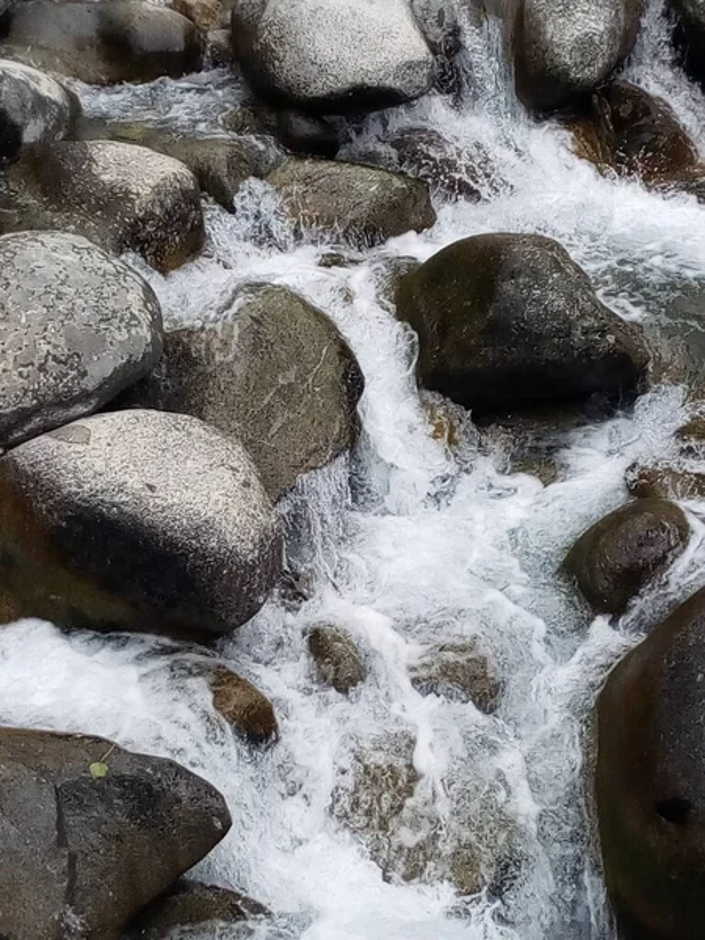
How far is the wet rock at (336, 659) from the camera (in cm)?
446.1
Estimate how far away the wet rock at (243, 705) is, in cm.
411.7
